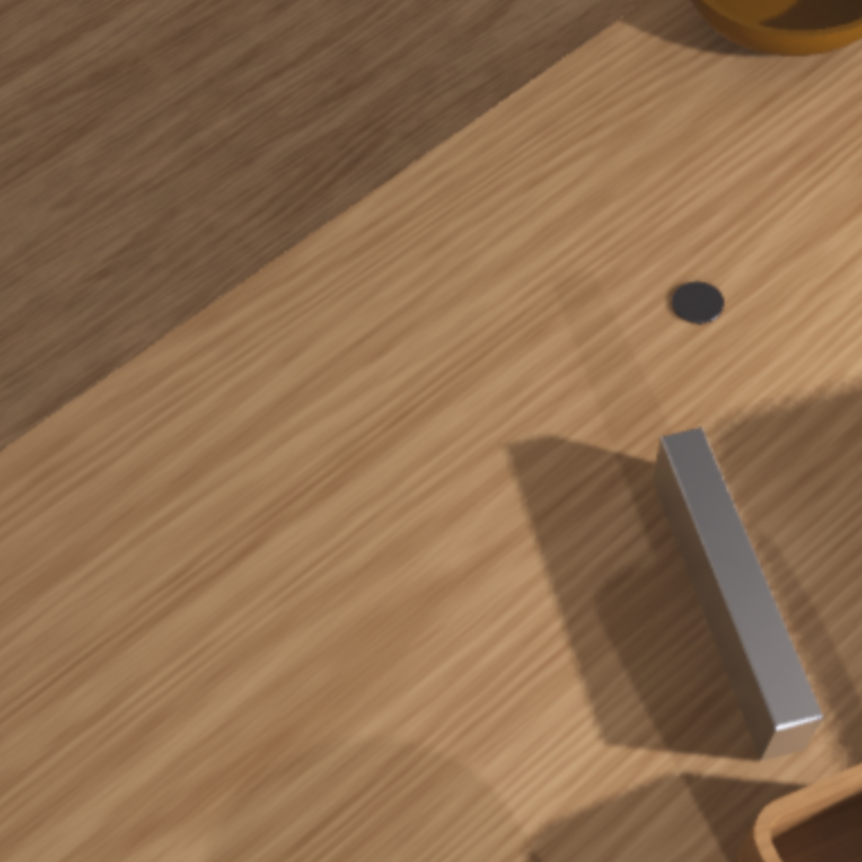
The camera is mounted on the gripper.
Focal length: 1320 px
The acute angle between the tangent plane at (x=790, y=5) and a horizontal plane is 0 deg.
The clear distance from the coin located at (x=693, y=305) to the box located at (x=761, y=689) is 8.4 cm.
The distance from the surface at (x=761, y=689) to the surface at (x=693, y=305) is 21.9 cm.
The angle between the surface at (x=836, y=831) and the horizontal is 1 deg.
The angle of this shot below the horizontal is 57 deg.
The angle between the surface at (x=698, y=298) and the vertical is 90 deg.
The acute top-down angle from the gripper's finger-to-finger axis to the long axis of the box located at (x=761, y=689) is 76 deg.
